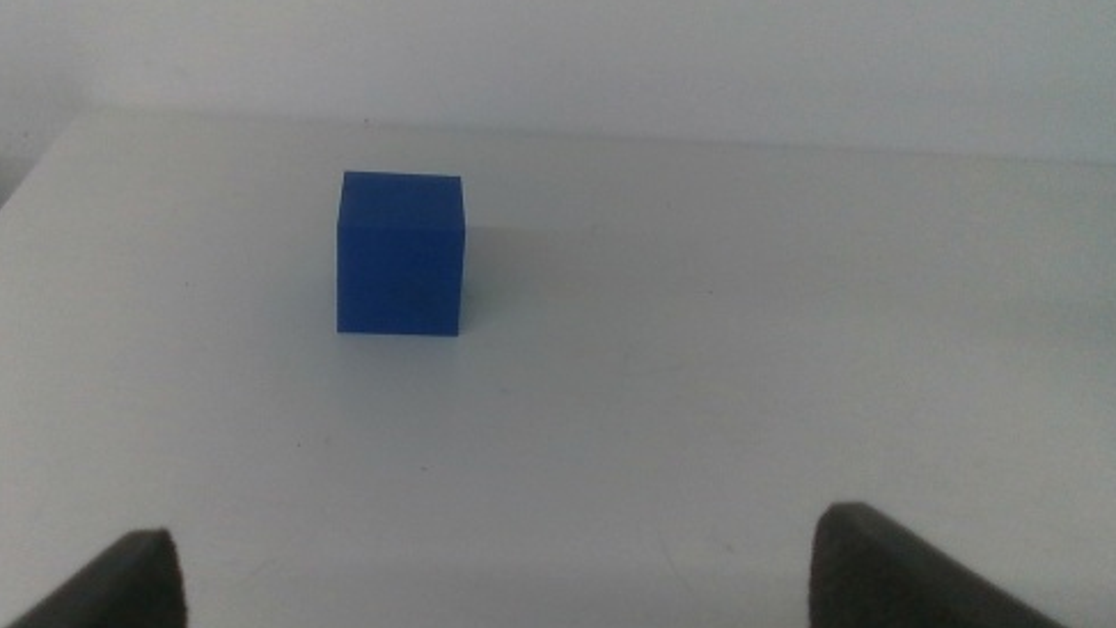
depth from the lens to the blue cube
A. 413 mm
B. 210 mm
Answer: A
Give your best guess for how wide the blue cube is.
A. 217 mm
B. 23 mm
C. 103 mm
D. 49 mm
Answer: D
